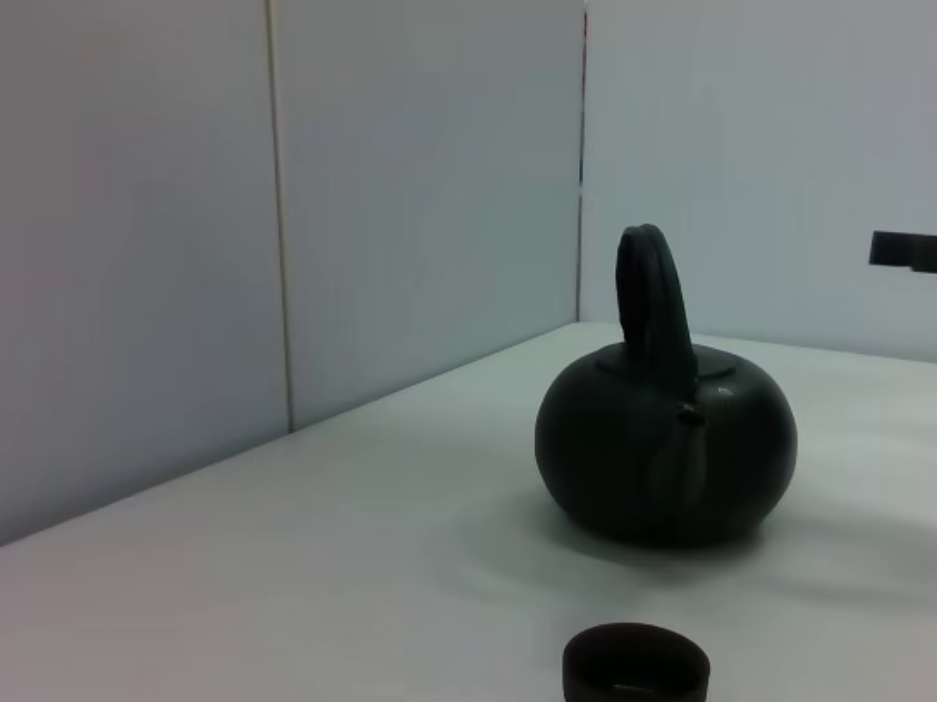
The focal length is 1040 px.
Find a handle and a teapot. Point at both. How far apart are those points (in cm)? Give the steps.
Handle: pixel (647, 283), depth ≈ 49.5 cm
Teapot: pixel (666, 437), depth ≈ 48.4 cm
Gap across the image ≈ 7.3 cm
Depth gap = 49.5 − 48.4 = 1.1 cm
Straight-line distance = √(gap across the image² + depth gap²) = √(7.3² + 1.1²) = 7.4 cm
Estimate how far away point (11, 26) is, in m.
0.51
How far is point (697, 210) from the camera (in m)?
0.95
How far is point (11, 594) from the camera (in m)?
0.49
